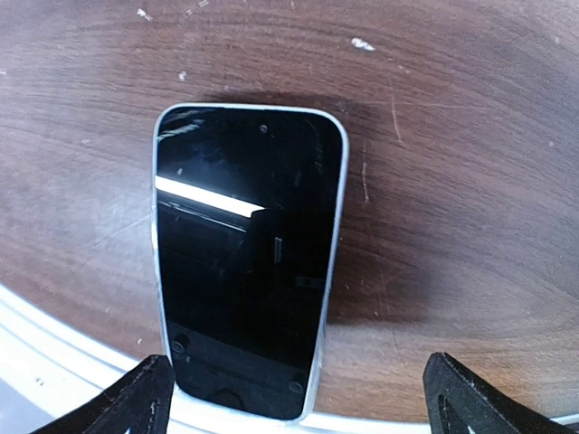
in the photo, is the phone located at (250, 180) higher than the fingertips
Yes.
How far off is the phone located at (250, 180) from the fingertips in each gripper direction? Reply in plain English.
It needs 1.7 centimetres to the left, 5.6 centimetres up and 3.8 centimetres forward.
